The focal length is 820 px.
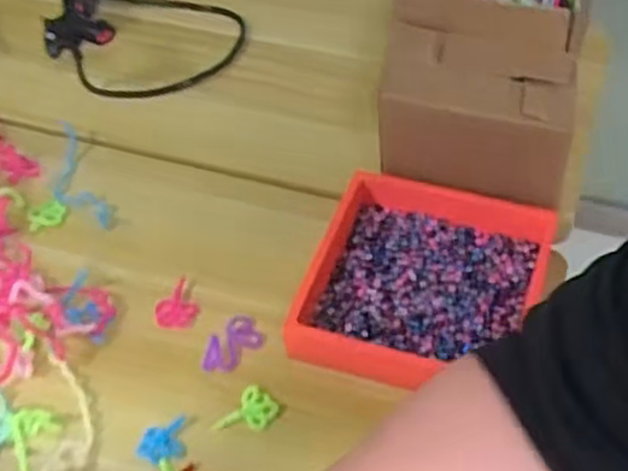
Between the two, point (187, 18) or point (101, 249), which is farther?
point (187, 18)

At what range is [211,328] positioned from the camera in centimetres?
96.5

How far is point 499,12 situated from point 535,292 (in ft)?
1.068

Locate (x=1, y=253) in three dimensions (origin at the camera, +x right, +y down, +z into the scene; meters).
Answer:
(-0.388, 0.023, 1.079)

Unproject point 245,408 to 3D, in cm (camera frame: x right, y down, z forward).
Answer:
(-6.9, 18.0, 86.0)

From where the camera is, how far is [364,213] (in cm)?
101.3

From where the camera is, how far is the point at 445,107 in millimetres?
893

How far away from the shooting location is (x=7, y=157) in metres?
1.194

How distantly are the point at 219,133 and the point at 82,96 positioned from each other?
222 millimetres

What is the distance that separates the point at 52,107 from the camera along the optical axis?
50.65 inches

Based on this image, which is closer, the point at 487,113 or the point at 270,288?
the point at 487,113

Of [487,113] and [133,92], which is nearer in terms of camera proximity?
[487,113]

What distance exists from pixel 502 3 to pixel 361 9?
469 mm

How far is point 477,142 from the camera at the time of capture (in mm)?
910

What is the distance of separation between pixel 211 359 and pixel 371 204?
10.93 inches

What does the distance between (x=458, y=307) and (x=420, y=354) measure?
3.06 inches

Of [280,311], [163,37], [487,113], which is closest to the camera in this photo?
[487,113]

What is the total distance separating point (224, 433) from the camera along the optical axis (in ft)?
2.765

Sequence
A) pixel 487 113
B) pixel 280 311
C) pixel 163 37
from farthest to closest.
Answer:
pixel 163 37 > pixel 280 311 > pixel 487 113

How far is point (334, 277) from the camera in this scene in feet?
3.129

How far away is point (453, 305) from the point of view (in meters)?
0.900

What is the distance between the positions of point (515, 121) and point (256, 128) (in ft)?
1.551

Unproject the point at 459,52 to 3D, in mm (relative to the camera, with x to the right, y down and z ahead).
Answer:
(176, -219, 972)
